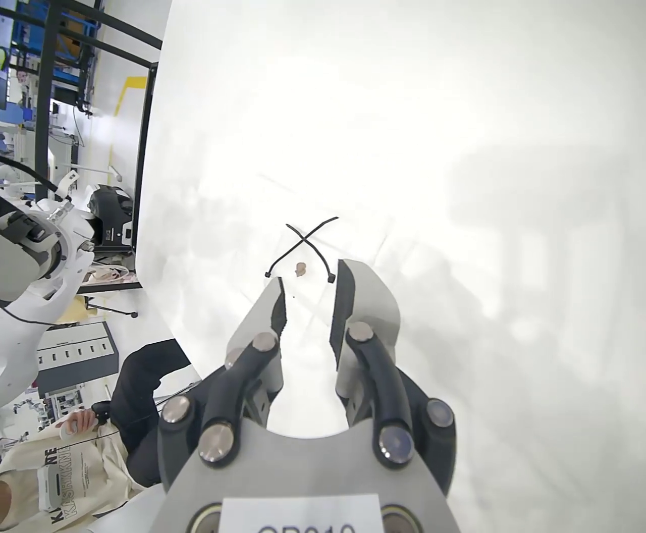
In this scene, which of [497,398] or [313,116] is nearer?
[497,398]

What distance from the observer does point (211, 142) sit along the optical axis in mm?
289

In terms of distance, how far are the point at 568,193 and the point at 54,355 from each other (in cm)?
351.9

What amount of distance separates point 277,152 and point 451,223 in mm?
169

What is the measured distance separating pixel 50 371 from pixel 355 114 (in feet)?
11.344

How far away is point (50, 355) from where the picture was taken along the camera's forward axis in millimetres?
2215

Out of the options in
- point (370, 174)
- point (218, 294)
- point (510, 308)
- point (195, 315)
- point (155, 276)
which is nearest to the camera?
point (510, 308)

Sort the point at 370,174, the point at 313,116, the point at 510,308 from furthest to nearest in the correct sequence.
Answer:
1. the point at 313,116
2. the point at 370,174
3. the point at 510,308

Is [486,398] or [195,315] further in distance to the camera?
[195,315]

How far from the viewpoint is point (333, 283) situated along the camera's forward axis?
19.7 cm

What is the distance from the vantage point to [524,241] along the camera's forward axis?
0.387ft

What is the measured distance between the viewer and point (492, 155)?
0.123m

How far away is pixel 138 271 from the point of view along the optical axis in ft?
1.613

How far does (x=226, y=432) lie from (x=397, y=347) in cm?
13.3

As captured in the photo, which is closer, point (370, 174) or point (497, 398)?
point (497, 398)

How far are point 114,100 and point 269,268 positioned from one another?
3.599 meters

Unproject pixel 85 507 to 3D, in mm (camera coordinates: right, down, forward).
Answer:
(-848, 851, 809)

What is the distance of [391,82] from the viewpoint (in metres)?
0.153

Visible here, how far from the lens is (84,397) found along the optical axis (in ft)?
10.090

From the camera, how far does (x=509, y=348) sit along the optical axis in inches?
4.95

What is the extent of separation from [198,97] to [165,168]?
0.418 ft

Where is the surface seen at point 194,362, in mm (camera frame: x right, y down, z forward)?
(-180, 130, 362)

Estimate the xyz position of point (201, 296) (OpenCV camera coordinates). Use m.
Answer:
(-0.155, 0.030, 0.331)
